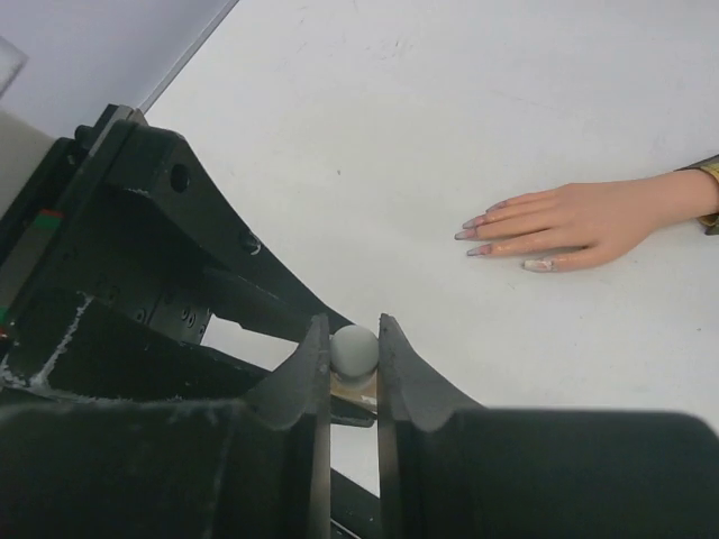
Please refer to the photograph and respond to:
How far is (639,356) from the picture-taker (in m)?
0.382

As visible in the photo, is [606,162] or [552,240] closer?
[552,240]

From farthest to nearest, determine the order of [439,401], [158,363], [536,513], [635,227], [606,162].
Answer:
1. [606,162]
2. [635,227]
3. [158,363]
4. [439,401]
5. [536,513]

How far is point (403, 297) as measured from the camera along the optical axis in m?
0.434

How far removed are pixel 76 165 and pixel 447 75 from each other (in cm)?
50.3

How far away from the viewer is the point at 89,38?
1.807 feet

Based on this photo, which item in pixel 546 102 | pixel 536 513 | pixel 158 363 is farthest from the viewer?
pixel 546 102

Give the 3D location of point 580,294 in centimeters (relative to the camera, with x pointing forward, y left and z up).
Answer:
(41.0, -20.6, -1.8)

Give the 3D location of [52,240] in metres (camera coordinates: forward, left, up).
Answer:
(0.096, 0.068, 0.008)

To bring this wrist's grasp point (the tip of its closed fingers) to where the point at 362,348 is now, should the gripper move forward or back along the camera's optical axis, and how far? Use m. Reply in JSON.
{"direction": "back", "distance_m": 0.022}

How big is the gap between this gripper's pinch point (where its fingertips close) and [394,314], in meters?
0.282

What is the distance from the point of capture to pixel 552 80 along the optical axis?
0.506 metres

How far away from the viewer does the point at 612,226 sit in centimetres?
39.8

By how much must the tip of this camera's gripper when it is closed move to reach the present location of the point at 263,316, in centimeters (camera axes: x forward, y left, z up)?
(1.6, 3.5, 0.2)

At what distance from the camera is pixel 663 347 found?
1.254 feet

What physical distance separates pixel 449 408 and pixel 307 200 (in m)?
0.438

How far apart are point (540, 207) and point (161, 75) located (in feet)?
1.822

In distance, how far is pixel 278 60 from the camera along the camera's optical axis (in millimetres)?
583

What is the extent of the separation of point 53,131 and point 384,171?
1.416ft

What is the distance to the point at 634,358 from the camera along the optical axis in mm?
383

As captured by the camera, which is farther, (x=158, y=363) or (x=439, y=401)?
(x=158, y=363)

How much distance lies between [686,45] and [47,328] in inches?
25.89

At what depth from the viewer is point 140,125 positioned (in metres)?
0.114

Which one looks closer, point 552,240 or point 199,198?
point 199,198

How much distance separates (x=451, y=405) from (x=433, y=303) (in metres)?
0.355

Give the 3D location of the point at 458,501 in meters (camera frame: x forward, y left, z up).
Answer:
(0.043, -0.010, -0.022)

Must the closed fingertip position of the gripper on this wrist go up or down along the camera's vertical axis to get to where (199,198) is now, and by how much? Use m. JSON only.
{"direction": "up", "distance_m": 0.039}
